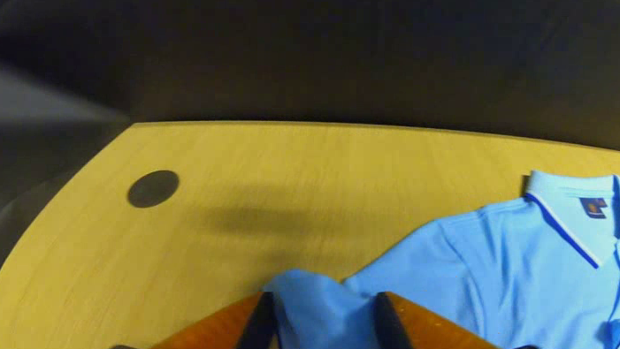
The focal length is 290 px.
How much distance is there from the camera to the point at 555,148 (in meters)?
0.253

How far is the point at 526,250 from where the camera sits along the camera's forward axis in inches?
6.39

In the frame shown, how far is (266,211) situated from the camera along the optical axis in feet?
0.700

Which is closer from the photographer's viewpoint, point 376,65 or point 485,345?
point 485,345

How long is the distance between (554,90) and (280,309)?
1.098 ft

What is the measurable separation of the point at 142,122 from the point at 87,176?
0.108 m

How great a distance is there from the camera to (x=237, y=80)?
254mm

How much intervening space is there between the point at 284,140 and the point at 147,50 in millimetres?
178

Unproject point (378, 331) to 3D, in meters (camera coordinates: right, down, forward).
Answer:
(0.034, 0.092, 0.121)

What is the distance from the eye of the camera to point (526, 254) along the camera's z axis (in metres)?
0.160

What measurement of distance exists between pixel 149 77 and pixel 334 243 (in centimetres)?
26.3

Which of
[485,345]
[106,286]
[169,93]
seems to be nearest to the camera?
[485,345]

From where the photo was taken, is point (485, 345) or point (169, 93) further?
point (169, 93)

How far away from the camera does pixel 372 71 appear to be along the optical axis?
0.755ft

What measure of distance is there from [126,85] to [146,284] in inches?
9.54

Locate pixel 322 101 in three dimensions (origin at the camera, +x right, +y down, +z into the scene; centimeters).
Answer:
(1.2, -8.2, 27.0)

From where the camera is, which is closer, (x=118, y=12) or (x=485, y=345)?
(x=485, y=345)

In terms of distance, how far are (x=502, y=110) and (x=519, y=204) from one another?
0.117 meters

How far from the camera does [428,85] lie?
23.3cm

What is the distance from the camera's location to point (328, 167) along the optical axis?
244mm

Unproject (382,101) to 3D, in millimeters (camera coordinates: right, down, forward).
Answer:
(70, -81, 260)

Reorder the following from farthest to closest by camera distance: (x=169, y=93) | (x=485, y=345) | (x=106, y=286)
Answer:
(x=169, y=93)
(x=106, y=286)
(x=485, y=345)

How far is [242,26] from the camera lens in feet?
0.658
